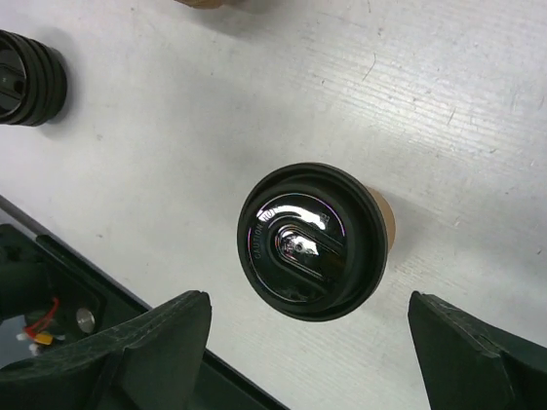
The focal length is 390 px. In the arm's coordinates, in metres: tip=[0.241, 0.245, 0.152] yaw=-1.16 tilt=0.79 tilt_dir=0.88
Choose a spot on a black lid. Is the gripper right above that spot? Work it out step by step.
Black lid: at (313, 239)
Spot straight below the gripper: (340, 255)
Error right in the image ~ -0.015 m
Error up in the image ~ 0.006 m
Image right, in the arm's axes = (cos(yaw), sin(yaw)) = (cos(-1.16), sin(-1.16)) = (0.399, -0.917)
Image up, in the arm's axes = (-sin(yaw), cos(yaw)) = (0.917, 0.399)
Move = error right * image right + error up * image up = -0.015 * (0.399, -0.917) + 0.006 * (0.917, 0.399) = (0.000, 0.016) m
New position = tip + move = (0.241, 0.245) + (0.000, 0.016) = (0.241, 0.261) m
Distance to move = sqrt(0.000**2 + 0.016**2) = 0.016 m
Lined up (within 0.02 m)? 0.016 < 0.02, so yes
